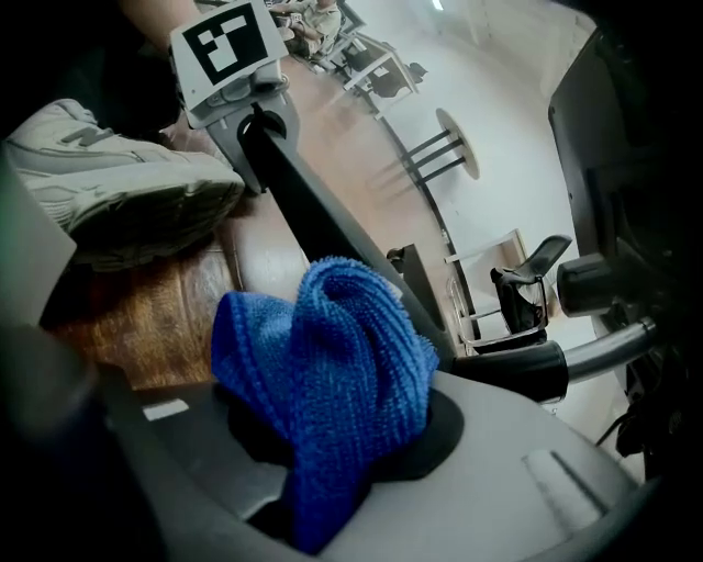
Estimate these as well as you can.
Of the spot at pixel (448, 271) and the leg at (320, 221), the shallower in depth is the leg at (320, 221).
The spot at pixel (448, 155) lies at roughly 179.2 centimeters from the camera.
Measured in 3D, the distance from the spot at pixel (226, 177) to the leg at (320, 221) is 8.2 centimeters.
